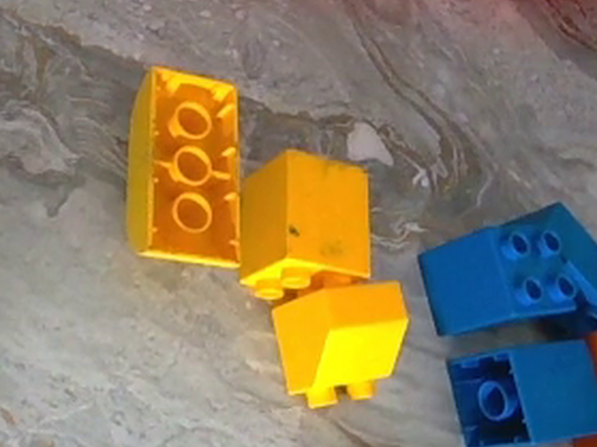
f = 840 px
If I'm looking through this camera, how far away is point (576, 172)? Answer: 15.9 inches
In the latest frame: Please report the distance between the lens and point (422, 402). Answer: 12.4 inches
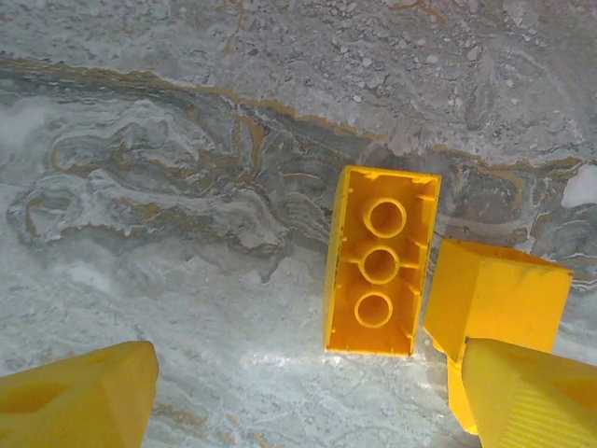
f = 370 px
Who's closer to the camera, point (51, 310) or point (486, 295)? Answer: point (486, 295)
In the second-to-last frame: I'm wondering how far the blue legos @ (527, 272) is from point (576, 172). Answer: 4.4 inches
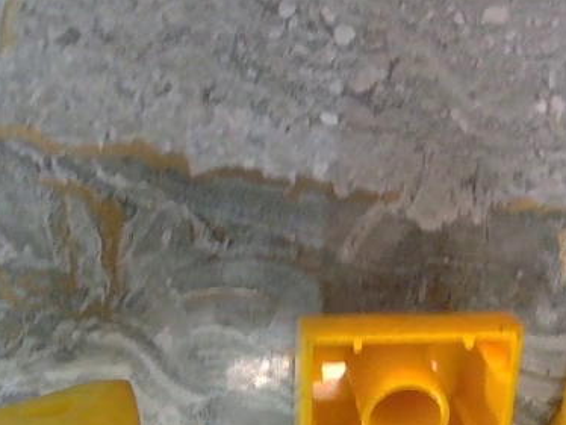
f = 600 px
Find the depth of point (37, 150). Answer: 3.8 inches
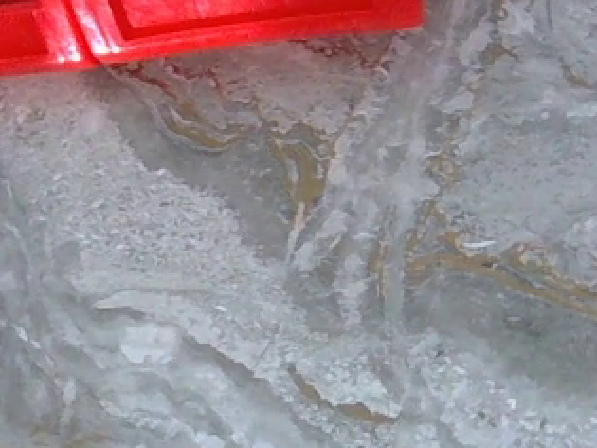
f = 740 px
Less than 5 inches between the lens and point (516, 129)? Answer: no
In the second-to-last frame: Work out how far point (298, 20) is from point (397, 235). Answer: 1.6 inches
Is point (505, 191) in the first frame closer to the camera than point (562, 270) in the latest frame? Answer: no
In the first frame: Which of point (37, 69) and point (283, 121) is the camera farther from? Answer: point (283, 121)
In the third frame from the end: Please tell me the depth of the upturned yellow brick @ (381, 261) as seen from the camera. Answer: 5.0 inches
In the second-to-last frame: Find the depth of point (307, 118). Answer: 3.8 inches
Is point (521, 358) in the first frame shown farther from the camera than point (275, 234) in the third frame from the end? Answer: yes
